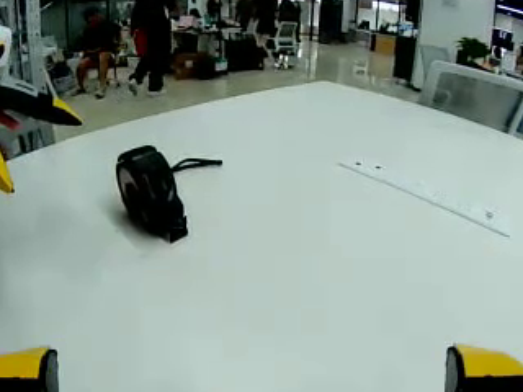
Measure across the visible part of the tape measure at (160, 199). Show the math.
True span ≈ 8.0 cm
Edge pixels: (153, 234), (168, 164)
Span in pixels = √((168 − 153)² + (234 − 164)²) = 72 px
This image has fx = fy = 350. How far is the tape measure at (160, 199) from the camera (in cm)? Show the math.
Depth = focal length × true span / span in pixels = 350 × 8.0 / 72 = 38.9 cm
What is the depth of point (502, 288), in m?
0.30
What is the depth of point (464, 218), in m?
0.42
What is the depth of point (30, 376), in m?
0.08
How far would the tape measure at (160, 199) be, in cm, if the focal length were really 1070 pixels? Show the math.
Depth = focal length × true span / span in pixels = 1070 × 8.0 / 72 = 118.9 cm
